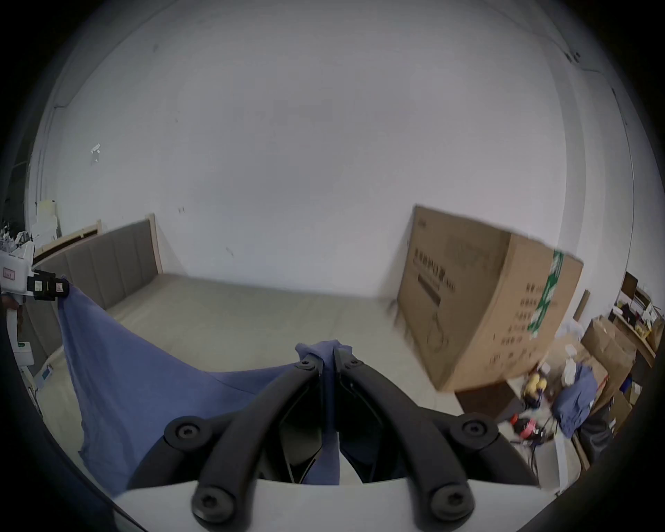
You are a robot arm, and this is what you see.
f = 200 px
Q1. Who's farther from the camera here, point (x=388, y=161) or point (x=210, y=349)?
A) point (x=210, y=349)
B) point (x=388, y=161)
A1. B

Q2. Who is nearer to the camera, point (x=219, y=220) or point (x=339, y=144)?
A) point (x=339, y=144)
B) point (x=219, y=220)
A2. A

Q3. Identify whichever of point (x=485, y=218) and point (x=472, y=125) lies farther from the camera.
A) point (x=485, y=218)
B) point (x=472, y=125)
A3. A

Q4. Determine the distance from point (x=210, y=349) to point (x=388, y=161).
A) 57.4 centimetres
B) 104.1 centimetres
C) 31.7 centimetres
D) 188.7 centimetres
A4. B

